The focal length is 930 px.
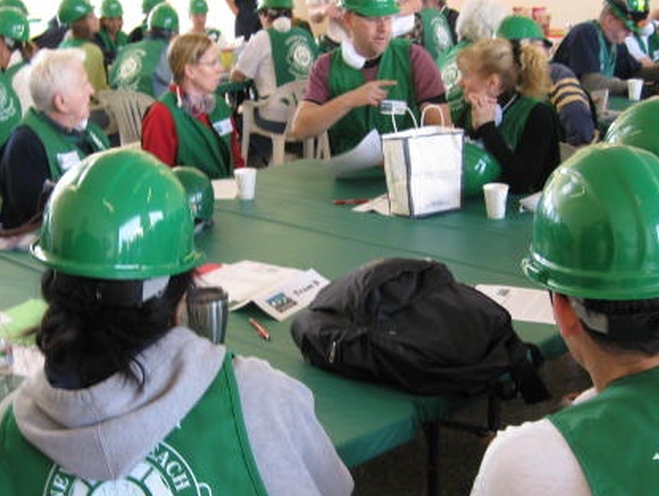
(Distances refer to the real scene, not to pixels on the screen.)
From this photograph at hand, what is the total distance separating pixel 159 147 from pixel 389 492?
1.75 metres

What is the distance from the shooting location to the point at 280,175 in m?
4.17

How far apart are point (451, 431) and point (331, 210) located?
3.19 feet

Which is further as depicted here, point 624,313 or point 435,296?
point 435,296

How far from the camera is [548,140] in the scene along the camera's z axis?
3.51m

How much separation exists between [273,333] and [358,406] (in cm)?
46

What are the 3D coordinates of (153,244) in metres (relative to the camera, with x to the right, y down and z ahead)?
(-0.28, -0.01, 1.48)

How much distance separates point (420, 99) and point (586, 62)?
1.97 meters

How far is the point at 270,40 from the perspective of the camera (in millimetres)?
6885

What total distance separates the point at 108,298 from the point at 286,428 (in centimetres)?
35

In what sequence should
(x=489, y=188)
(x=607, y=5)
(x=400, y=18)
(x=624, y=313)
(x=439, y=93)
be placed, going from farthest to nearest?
(x=400, y=18) → (x=607, y=5) → (x=439, y=93) → (x=489, y=188) → (x=624, y=313)

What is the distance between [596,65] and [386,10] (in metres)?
2.12

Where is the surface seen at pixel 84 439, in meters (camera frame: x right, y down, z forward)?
(-0.36, 0.28, 1.35)

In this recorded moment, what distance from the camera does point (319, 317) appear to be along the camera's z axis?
212cm

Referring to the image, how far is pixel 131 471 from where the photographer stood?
1.36 meters

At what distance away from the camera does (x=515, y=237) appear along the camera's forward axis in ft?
10.2

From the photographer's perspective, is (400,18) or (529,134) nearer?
(529,134)

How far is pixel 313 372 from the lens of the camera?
6.92 ft

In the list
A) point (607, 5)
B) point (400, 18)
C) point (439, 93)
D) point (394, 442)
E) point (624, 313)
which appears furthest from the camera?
point (400, 18)

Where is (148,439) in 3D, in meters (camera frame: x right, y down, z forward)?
(-0.26, 0.28, 1.34)

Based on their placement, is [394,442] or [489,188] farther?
[489,188]

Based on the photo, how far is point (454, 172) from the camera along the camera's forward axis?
11.1 feet

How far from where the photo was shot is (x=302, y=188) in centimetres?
391
